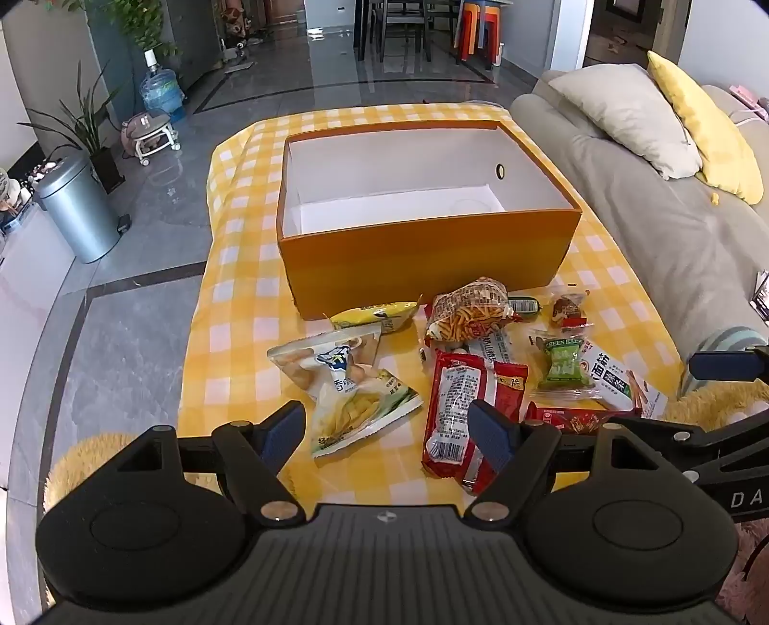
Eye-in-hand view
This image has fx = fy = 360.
[request] camera to the empty orange box seen at (428, 255) distance pls
Use metres. Number only.
[reply] 0.324
[request] the noodle-stick bag seen at (474, 308), width
Use metres. Number only.
[reply] 0.048
[request] Looking at this photo, what's the depth of the pale chips bag seen at (356, 409)? Use metres. Number only.
[reply] 0.283
[request] Estimate the distance between the camera and the yellow pack seen at (380, 315). Use metres. Number only.
[reply] 0.307
[request] Which one is less deep in the scene, the red pack seen at (457, 414) or the grey sofa seen at (673, 231)?
[reply] red pack
